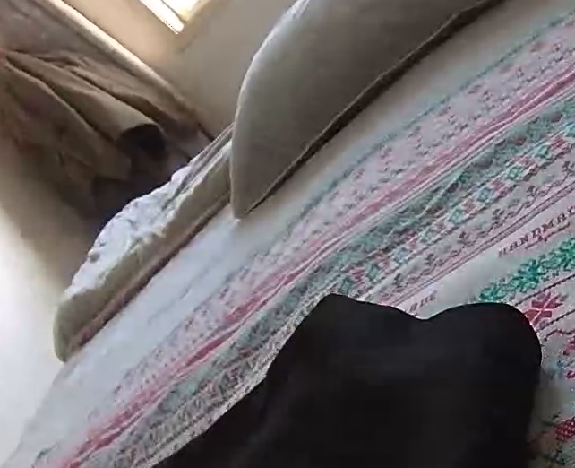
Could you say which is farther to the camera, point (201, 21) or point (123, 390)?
point (201, 21)

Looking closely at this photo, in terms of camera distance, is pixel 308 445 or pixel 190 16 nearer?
pixel 308 445

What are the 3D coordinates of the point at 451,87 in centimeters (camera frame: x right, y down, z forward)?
(12.3, -11.7, 50.3)

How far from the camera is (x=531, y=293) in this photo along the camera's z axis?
203 millimetres

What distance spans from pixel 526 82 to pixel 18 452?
1011mm

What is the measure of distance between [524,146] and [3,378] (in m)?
1.931

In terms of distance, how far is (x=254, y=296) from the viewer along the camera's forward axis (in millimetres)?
480

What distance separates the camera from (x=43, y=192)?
7.997ft

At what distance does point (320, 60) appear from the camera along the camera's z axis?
0.748 m

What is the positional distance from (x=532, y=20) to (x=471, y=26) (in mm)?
168

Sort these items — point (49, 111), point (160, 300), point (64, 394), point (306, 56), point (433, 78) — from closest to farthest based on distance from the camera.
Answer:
point (433, 78)
point (306, 56)
point (160, 300)
point (64, 394)
point (49, 111)

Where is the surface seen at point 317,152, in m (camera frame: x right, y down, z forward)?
(0.033, -0.093, 0.766)

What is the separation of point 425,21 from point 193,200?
0.581m

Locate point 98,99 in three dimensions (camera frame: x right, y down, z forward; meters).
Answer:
(-0.681, -0.488, 2.298)

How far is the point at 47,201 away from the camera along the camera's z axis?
2434 mm

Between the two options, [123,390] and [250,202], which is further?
[250,202]

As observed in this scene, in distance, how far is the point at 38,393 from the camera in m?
1.955

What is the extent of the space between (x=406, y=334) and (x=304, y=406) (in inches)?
1.33

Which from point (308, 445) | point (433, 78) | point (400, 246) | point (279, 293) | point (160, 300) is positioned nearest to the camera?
point (308, 445)

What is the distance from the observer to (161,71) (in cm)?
253.8

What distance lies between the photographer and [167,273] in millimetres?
1078

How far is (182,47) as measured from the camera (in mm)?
2489

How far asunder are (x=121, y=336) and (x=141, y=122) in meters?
1.446
